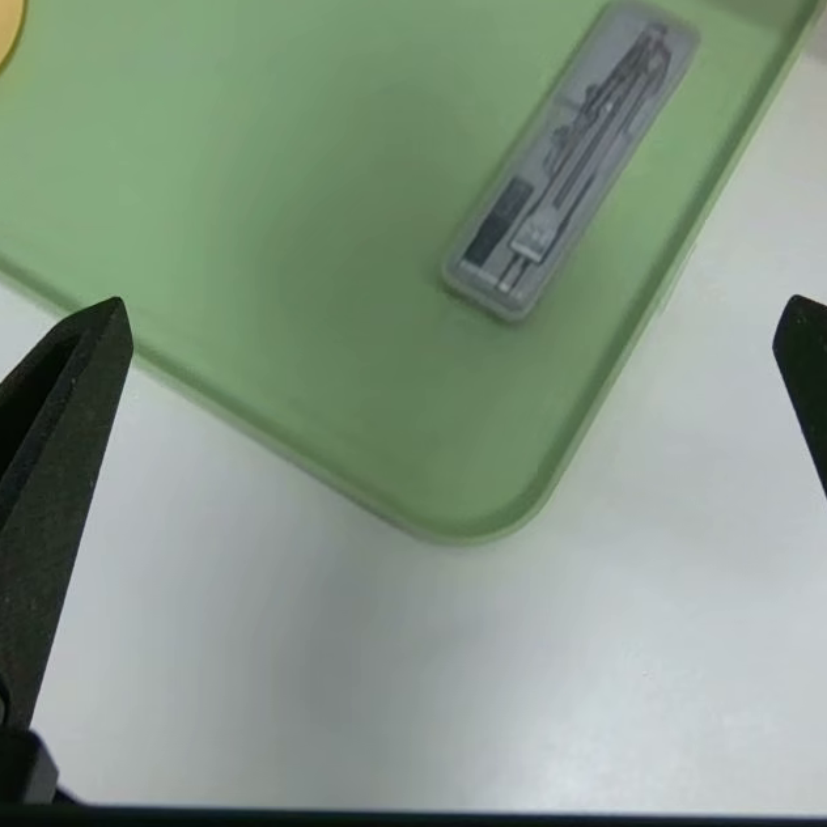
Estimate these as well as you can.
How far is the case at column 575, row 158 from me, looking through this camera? ~30.7 centimeters.
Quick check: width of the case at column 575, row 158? ~3.7 centimeters.
